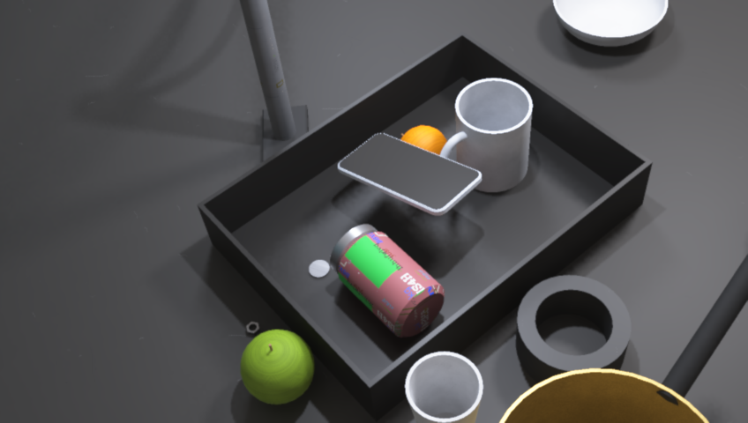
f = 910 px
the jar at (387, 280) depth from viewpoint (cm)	93
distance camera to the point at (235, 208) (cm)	105
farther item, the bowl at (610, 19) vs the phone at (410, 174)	bowl
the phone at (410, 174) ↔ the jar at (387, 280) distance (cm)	13
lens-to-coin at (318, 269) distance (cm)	103
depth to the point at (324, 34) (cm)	127
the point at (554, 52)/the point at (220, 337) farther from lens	point at (554, 52)
